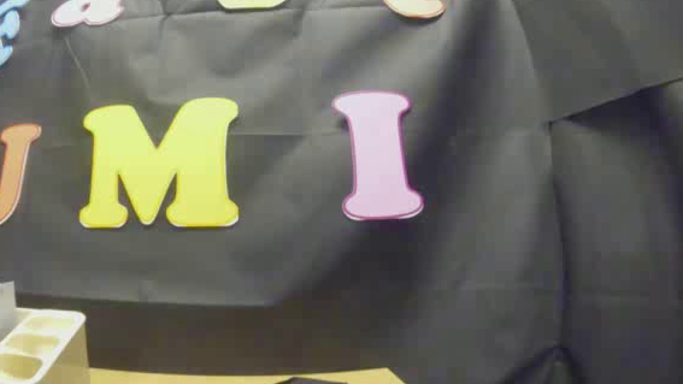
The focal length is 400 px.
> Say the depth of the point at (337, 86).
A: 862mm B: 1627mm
A: 862mm
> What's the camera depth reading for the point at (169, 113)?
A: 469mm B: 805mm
B: 805mm
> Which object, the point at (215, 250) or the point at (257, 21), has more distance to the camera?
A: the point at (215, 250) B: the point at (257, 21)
B: the point at (257, 21)
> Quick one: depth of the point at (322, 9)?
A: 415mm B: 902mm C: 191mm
B: 902mm
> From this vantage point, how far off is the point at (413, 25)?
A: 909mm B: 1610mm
A: 909mm
